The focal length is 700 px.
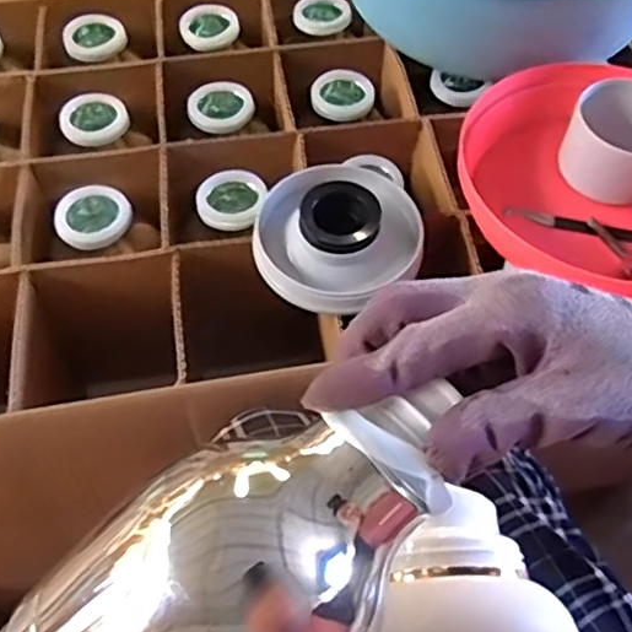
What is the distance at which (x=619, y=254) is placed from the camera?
529mm

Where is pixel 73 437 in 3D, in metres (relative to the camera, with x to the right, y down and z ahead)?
(-0.168, 0.084, 0.478)

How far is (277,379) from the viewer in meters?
0.480

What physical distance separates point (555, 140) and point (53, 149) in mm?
438

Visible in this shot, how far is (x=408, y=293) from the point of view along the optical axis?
0.271 metres

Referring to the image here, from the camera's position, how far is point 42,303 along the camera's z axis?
54.8 centimetres

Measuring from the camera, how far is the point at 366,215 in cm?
52.0

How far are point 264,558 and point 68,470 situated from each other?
0.302 m

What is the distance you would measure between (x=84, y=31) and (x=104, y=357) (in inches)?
12.60

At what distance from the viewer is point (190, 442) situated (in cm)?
49.9

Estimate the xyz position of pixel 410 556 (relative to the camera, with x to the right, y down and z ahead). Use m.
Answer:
(0.048, 0.123, 0.353)

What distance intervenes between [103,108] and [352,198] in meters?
0.263

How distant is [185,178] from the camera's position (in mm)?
633

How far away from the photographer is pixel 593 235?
0.542 m

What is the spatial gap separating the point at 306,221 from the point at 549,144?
0.233m

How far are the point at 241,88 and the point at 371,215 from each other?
0.714ft

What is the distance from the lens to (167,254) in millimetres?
530

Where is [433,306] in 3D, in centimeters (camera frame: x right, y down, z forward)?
(4.5, -0.4, 27.0)
